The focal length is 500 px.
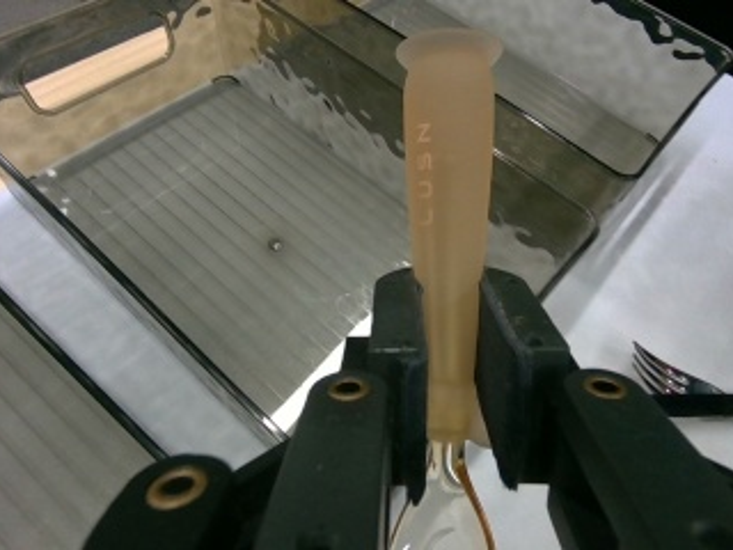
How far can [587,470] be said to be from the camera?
2.24 inches

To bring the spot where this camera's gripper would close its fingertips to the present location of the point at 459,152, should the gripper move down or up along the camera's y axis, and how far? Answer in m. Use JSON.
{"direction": "up", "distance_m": 0.027}

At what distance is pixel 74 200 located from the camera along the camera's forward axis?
284 mm

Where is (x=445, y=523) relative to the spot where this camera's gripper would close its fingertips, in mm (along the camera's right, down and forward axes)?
(15, 101, 100)

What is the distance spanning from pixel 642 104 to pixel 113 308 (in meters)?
0.359

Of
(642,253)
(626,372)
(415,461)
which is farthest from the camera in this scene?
(642,253)

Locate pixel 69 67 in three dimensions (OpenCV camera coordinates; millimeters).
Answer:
(-155, -109, 271)

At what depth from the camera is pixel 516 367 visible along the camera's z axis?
69 millimetres

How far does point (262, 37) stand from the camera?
11.91 inches

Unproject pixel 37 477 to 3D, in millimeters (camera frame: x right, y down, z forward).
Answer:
(-134, 83, 212)

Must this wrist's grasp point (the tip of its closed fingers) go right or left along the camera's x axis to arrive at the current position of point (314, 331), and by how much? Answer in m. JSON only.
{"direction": "left", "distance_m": 0.044}

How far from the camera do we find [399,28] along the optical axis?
1.304 ft

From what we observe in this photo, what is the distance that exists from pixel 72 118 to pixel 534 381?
0.303m

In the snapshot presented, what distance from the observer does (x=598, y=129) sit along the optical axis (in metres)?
0.348

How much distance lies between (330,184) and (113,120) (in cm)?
13.4

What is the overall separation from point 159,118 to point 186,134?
2.2 cm

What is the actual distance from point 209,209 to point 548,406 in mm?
253

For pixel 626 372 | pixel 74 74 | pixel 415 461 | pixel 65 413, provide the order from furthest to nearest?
pixel 74 74
pixel 626 372
pixel 65 413
pixel 415 461

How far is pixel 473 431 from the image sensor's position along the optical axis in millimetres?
86

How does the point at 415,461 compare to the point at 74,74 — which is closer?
the point at 415,461

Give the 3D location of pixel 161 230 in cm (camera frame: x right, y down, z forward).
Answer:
(-11.1, -2.4, 27.9)

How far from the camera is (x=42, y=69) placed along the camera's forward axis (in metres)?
0.261

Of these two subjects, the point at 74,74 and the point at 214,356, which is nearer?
the point at 214,356

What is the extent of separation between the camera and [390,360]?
0.235 feet

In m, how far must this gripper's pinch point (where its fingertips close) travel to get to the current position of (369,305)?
0.152

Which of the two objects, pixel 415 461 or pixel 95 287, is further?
pixel 95 287

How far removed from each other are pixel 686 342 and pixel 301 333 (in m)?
0.212
